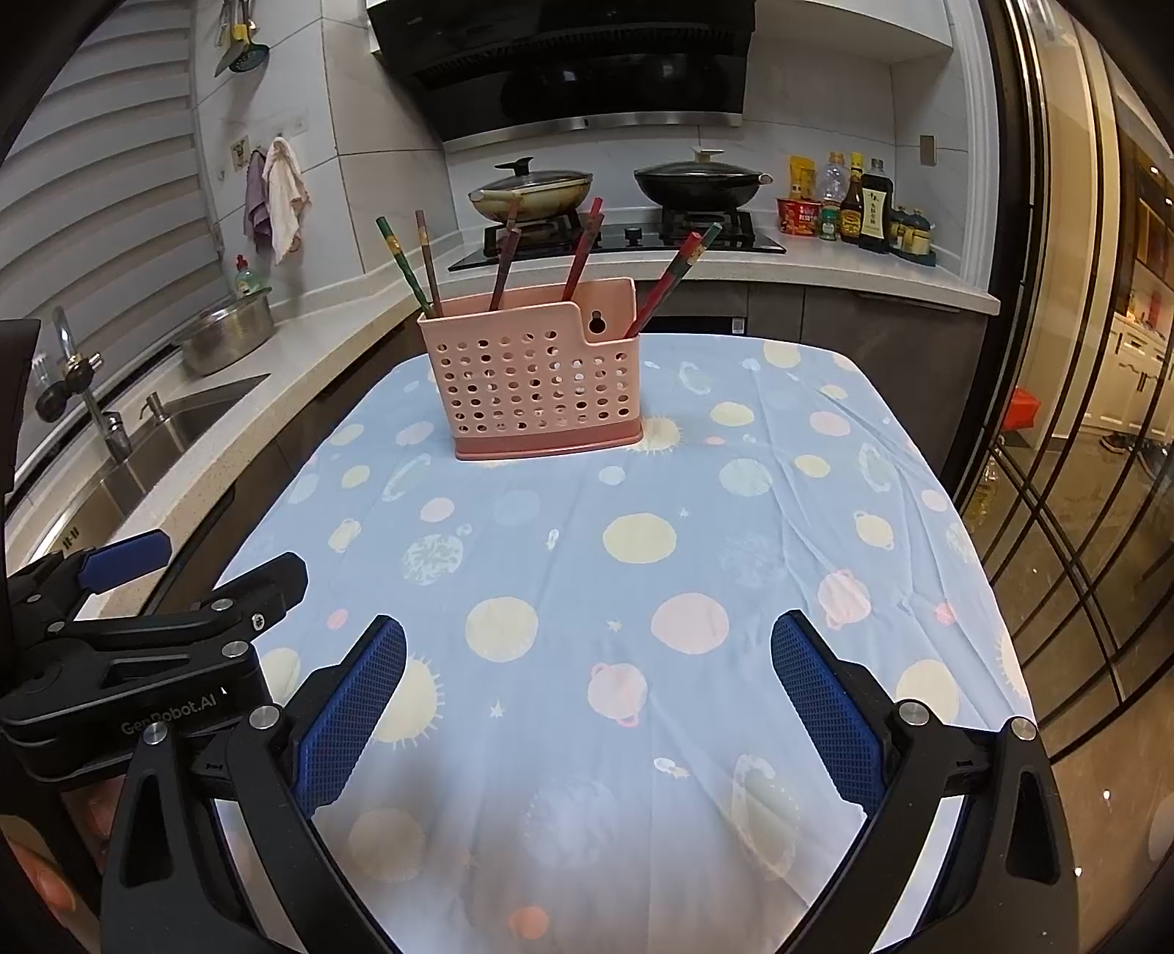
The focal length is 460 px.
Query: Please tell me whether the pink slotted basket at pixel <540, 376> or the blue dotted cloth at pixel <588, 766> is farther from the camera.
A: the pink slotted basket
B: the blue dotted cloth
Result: A
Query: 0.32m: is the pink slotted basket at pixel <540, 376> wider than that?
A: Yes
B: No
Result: B
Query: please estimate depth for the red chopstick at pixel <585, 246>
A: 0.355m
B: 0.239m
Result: A
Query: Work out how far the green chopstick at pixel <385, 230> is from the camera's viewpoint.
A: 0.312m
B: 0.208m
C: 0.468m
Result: A
